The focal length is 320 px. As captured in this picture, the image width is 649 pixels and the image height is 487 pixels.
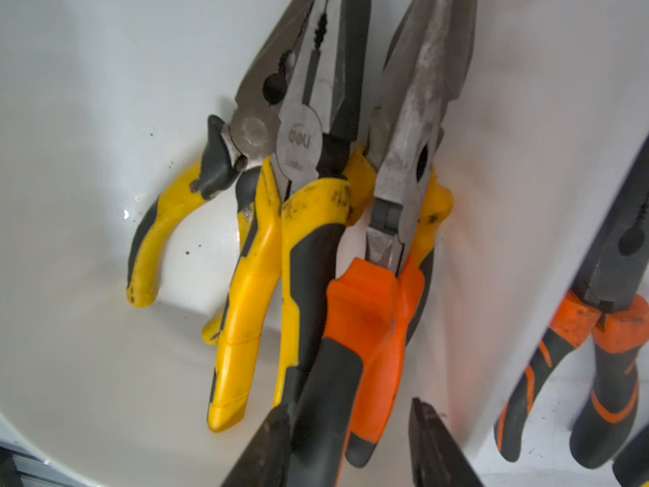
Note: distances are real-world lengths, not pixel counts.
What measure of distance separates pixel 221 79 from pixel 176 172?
42 millimetres

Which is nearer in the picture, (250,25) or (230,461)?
(250,25)

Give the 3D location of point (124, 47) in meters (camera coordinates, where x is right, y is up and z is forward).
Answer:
(-0.073, 0.067, 0.123)

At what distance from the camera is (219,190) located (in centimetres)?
12.9

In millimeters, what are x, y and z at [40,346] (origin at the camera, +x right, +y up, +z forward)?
(-106, -36, 129)

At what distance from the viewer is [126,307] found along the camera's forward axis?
0.526ft

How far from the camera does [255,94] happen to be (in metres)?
0.10

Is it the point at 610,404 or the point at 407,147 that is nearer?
the point at 407,147

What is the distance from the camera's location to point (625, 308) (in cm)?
11.6

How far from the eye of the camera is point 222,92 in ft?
0.40

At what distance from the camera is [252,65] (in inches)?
3.99

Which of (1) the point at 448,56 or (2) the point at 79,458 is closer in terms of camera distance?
(1) the point at 448,56

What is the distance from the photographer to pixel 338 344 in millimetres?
88

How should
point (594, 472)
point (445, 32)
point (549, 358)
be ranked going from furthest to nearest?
point (594, 472) → point (549, 358) → point (445, 32)

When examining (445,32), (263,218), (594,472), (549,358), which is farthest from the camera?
(594,472)

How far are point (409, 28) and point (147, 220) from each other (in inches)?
4.99

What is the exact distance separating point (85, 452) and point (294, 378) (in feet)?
0.32

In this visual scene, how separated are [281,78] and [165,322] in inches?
5.18

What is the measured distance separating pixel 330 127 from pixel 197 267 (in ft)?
0.34

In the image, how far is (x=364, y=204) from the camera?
0.10 meters

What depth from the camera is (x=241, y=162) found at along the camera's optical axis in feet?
0.39

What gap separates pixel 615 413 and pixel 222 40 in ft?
0.72

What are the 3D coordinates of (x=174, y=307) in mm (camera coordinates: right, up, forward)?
(-77, -31, 174)
